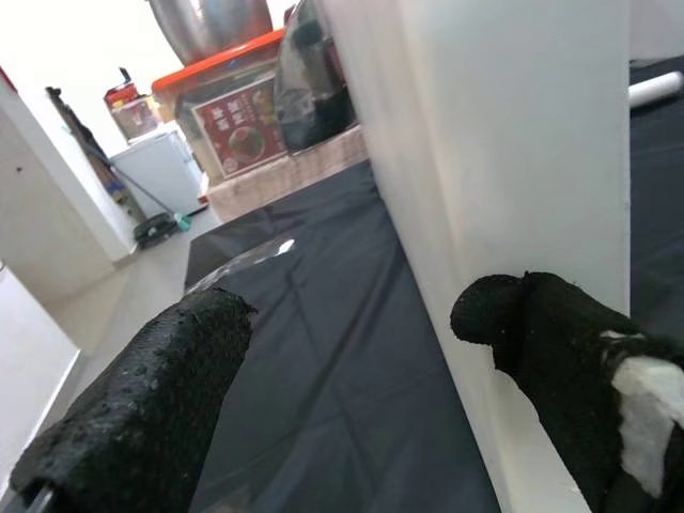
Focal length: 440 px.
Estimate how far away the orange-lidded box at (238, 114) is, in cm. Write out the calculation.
Physical span ≈ 26.4 cm
Edge pixels: (215, 55), (259, 165)
Apparent span = √((259 − 215)² + (165 − 55)²) = 118 px
Distance from the camera = focal length × physical span ÷ apparent span = 440 × 26.4 ÷ 118 = 98.4 cm
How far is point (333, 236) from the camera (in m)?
0.55
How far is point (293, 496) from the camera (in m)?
0.25
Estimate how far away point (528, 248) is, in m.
0.09
